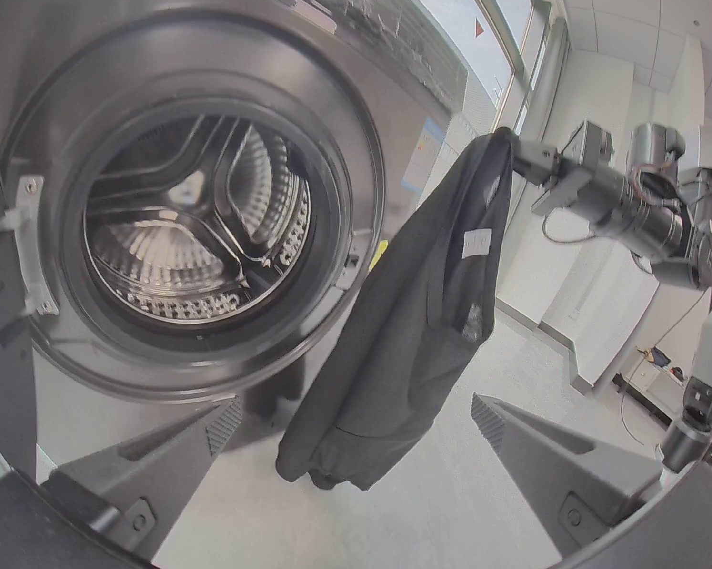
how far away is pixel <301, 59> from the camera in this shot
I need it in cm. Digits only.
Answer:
17.6
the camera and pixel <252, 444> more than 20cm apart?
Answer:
yes
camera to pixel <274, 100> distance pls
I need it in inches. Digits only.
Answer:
7.4
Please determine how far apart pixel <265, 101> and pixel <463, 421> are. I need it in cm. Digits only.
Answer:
100.0
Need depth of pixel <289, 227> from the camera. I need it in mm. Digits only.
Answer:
600
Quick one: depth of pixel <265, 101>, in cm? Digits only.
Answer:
18.4
